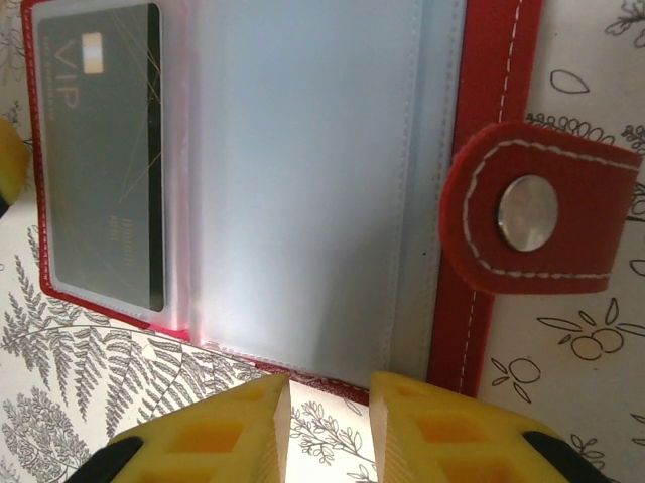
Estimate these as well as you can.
Input: Any idea how far the surface at (x=150, y=74) is from the surface at (x=231, y=63)? Use a full sentence.
Output: Measured in 3D, the distance from the surface at (x=150, y=74) to the surface at (x=231, y=63) is 0.024 metres.
Input: Estimate depth: the surface at (x=136, y=46). Use a full sentence.
Output: Along the camera's viewing axis, the surface at (x=136, y=46) is 0.105 metres out.
Input: Can you tell me whether the surface at (x=150, y=74) or the surface at (x=615, y=299) is closer to the camera? Use a full sentence.
Output: In the comparison between the surface at (x=150, y=74) and the surface at (x=615, y=299), the closer to the camera is the surface at (x=615, y=299).
Input: I'm trying to figure out if the surface at (x=591, y=93) or the surface at (x=275, y=53) is closer to the camera. Which? Use a full sentence.
Output: Of the surface at (x=591, y=93) and the surface at (x=275, y=53), the one in front from the camera's view is the surface at (x=591, y=93).
Input: What's the depth of the surface at (x=231, y=63) in this frame? Use a full sentence.
Output: The surface at (x=231, y=63) has a depth from the camera of 0.099 metres.
